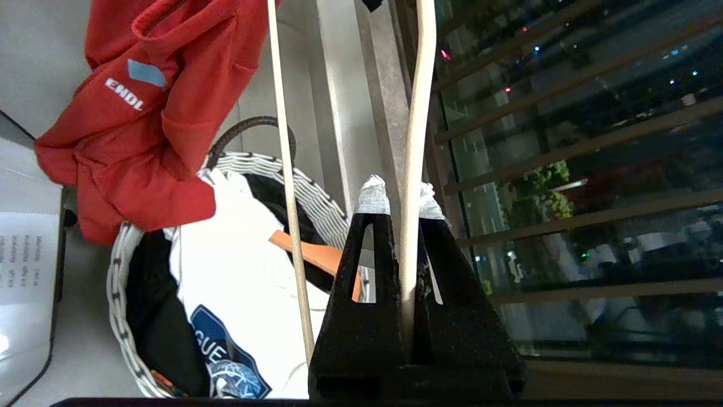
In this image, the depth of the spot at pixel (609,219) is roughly 0.622 m.
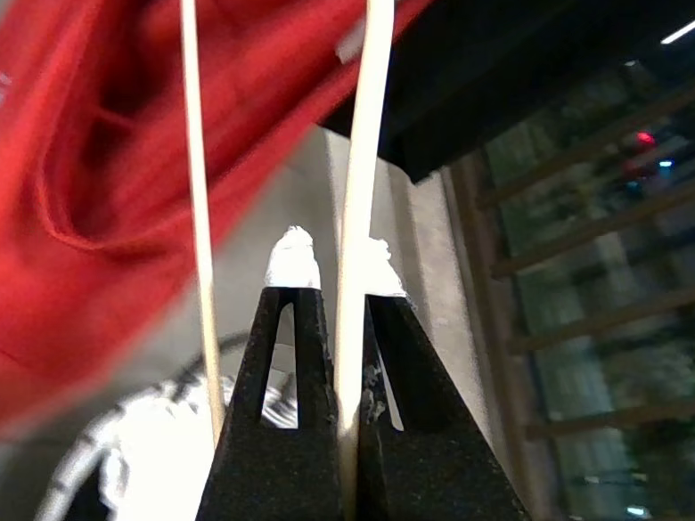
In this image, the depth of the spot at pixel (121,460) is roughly 0.488 m.
